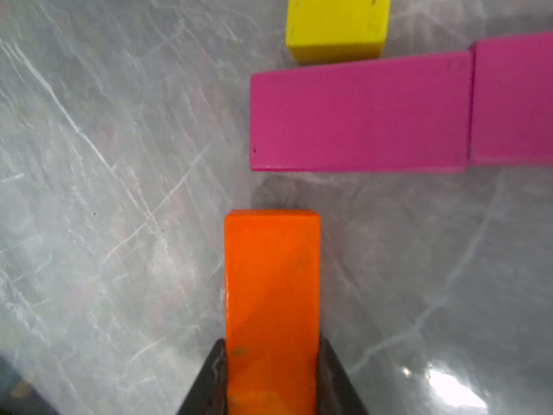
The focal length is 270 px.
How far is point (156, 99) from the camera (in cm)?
10.2
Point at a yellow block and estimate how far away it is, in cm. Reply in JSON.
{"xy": [338, 12], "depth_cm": 7.0}
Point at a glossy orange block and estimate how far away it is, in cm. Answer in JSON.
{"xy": [271, 283], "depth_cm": 7.9}
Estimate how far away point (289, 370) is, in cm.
8.0
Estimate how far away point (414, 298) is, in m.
0.08
